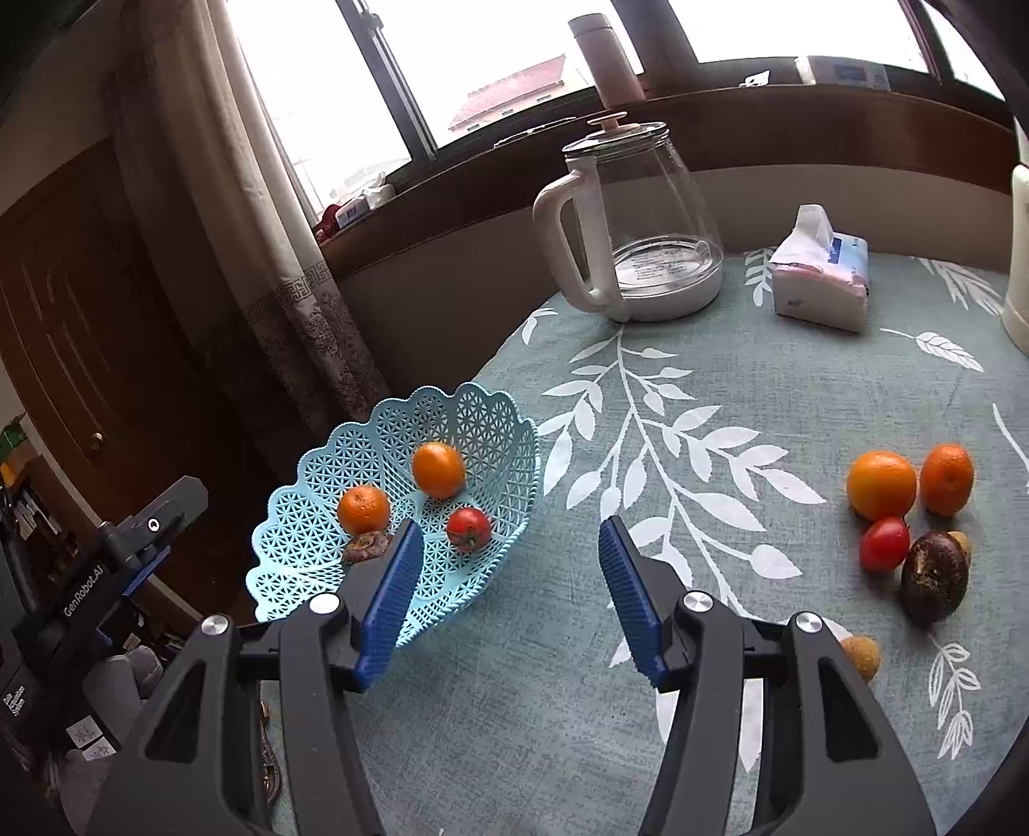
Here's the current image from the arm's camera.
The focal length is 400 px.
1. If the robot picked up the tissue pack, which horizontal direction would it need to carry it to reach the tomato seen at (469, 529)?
left
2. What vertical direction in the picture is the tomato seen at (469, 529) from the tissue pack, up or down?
down
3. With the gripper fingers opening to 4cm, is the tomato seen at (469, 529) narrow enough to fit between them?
yep
